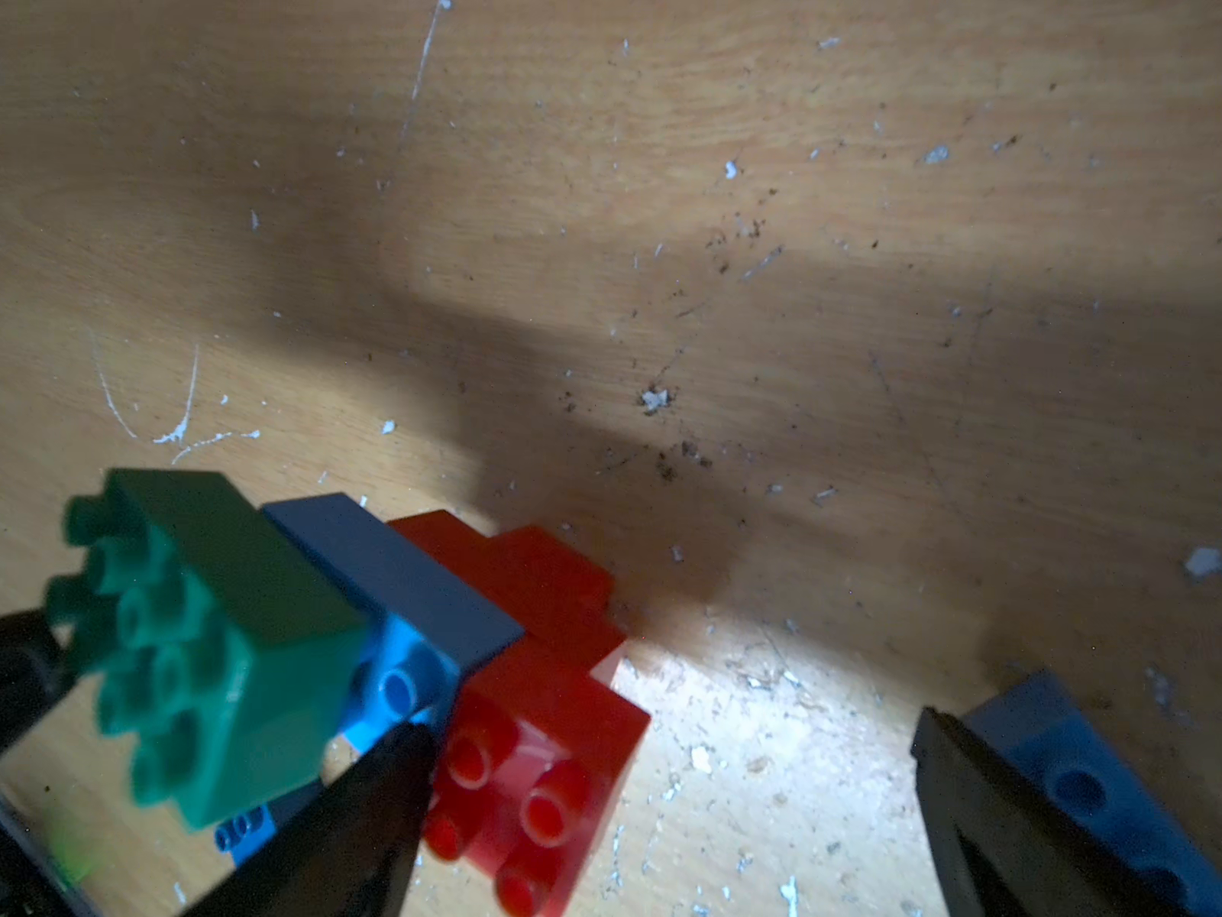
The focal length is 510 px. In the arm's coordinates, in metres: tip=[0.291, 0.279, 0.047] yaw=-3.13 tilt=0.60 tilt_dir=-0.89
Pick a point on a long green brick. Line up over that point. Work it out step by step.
Long green brick: at (236, 618)
Going straight down, the gripper lands at: (662, 748)
Error right in the picture ≈ -0.053 m
Error up in the picture ≈ 0.028 m
Picture right, in the arm's axes = (cos(yaw), sin(yaw)) = (cos(-3.13), sin(-3.13)) = (-1.000, -0.012)
Picture up, in the arm's axes = (-sin(yaw), cos(yaw)) = (0.012, -1.000)
Move = error right × picture right + error up × picture up = -0.053 × (-1.000, -0.012) + 0.028 × (0.012, -1.000) = (0.053, -0.027) m
Target = tip + move = (0.291, 0.279) + (0.053, -0.027) = (0.344, 0.252) m
Length of the move = √(0.053² + (-0.027)²) = 0.059 m
Lined up before the move (within 0.02 m)? 0.059 ≥ 0.02, so no
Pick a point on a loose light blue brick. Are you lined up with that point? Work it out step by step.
Loose light blue brick: at (1094, 787)
Going straight down, the gripper lands at: (662, 748)
Error right in the picture ≈ 0.069 m
Error up in the picture ≈ 0.002 m
Picture right, in the arm's axes = (cos(yaw), sin(yaw)) = (cos(-3.13), sin(-3.13)) = (-1.000, -0.012)
Picture up, in the arm's axes = (-sin(yaw), cos(yaw)) = (0.012, -1.000)
Move = error right × picture right + error up × picture up = 0.069 × (-1.000, -0.012) + 0.002 × (0.012, -1.000) = (-0.069, -0.003) m
Target = tip + move = (0.291, 0.279) + (-0.069, -0.003) = (0.222, 0.276) m
Length of the move = √((-0.069)² + (-0.003)²) = 0.069 m
Lined up (within 0.02 m)? 0.069 ≥ 0.02, so no
